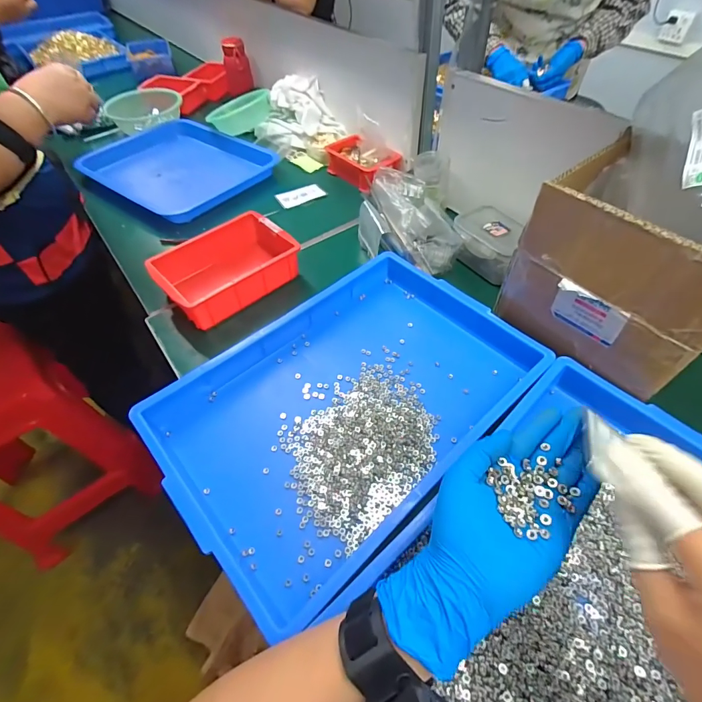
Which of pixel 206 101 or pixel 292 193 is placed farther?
pixel 206 101

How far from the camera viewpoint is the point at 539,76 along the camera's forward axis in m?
1.01

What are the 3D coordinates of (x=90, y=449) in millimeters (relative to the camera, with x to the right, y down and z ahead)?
(-701, 263, 1044)

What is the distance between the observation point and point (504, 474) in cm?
27.7

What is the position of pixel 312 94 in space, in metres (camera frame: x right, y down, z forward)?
(-0.088, -0.588, 0.874)

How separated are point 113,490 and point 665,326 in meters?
1.31

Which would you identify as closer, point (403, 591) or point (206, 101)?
point (403, 591)

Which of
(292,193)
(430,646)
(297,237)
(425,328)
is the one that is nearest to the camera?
(430,646)

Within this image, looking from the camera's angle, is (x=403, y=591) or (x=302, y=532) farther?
(x=302, y=532)

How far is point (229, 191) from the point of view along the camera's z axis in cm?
79.8

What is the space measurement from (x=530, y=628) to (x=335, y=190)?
0.77 metres

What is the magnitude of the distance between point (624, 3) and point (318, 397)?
127.1 centimetres

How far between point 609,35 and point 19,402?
5.456 ft

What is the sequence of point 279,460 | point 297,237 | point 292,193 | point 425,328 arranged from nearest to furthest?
point 279,460, point 425,328, point 297,237, point 292,193

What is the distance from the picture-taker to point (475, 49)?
1.894 ft

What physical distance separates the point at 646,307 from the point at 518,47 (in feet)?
3.62

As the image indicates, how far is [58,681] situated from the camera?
972 mm

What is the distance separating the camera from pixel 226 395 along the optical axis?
0.50 m

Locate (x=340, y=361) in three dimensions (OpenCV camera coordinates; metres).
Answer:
(-0.013, 0.014, 0.522)

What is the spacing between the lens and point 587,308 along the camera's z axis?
425 mm

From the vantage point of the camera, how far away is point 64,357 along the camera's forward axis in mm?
903

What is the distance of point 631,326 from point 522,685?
0.34 m

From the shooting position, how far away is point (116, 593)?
1070 millimetres
